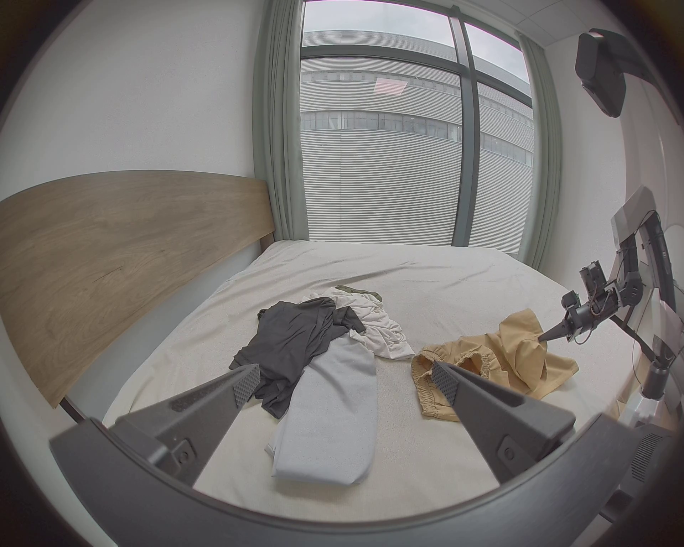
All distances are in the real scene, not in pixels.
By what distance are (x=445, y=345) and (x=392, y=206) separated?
1.329 meters

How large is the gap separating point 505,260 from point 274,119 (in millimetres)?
1961

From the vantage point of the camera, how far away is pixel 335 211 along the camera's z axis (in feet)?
4.879

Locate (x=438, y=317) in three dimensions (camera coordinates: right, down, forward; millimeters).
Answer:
(314, 142, 554)

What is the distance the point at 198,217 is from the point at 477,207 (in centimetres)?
196.1

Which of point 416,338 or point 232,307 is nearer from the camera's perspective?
point 416,338

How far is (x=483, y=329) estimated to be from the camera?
482 millimetres

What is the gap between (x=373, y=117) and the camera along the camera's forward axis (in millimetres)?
1185

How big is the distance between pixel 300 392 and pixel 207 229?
71.4 cm

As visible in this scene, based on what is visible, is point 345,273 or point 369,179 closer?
point 345,273

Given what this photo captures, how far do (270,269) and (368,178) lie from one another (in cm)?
107.3

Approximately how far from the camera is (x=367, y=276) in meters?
0.819

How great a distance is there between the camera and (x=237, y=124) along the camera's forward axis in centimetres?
86.1

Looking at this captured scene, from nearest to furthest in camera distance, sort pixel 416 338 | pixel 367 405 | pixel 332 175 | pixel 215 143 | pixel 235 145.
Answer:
pixel 367 405
pixel 416 338
pixel 215 143
pixel 235 145
pixel 332 175

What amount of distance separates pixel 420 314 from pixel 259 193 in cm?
120.3

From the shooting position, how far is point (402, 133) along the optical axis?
4.045 feet

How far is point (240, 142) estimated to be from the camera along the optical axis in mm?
933

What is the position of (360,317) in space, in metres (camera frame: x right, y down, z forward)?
(0.049, 0.118, 0.495)

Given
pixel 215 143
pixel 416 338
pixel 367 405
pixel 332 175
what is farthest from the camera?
pixel 332 175

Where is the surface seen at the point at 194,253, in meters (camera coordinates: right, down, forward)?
(-0.552, -0.075, 0.574)

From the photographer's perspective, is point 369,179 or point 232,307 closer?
point 232,307

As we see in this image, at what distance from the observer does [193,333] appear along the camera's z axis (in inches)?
16.93

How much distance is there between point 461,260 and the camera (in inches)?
42.12
